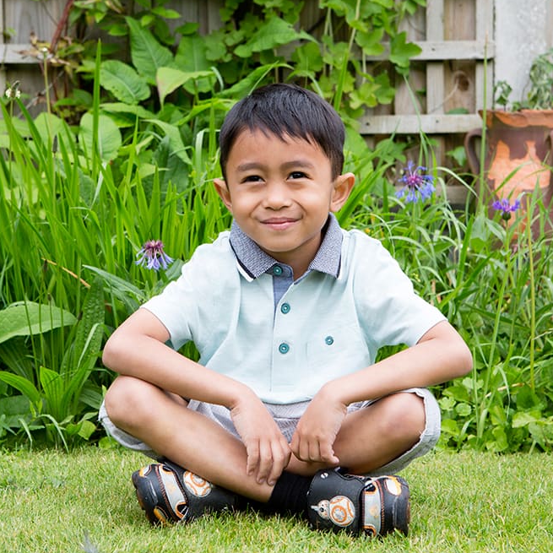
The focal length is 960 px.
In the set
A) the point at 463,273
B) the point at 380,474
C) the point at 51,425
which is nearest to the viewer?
the point at 380,474

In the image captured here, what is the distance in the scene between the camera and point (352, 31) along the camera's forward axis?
15.3 feet

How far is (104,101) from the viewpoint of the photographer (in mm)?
4604

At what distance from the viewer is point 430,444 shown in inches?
77.1

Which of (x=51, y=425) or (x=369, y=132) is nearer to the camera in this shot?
(x=51, y=425)

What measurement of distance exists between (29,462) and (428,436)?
112cm

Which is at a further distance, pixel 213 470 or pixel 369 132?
pixel 369 132

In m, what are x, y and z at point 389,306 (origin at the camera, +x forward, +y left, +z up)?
(2.02, -0.24, -0.06)

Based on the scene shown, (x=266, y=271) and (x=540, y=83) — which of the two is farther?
(x=540, y=83)

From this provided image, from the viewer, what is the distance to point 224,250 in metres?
2.14

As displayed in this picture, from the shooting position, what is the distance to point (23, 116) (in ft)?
15.5

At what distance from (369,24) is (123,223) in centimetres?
218

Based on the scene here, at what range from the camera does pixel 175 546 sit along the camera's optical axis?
1713mm

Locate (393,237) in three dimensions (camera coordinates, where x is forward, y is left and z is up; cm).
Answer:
(311, -38, 13)

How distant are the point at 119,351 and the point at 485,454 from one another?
1194mm

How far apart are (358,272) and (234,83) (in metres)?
2.77

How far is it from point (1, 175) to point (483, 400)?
5.50 feet

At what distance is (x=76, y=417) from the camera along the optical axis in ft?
9.37

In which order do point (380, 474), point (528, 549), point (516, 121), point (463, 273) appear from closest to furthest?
point (528, 549) < point (380, 474) < point (463, 273) < point (516, 121)

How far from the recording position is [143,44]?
4503 millimetres

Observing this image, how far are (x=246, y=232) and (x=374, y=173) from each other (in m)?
1.32

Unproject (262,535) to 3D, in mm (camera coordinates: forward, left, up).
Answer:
(1820, 27, -492)

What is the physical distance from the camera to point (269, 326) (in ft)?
6.76
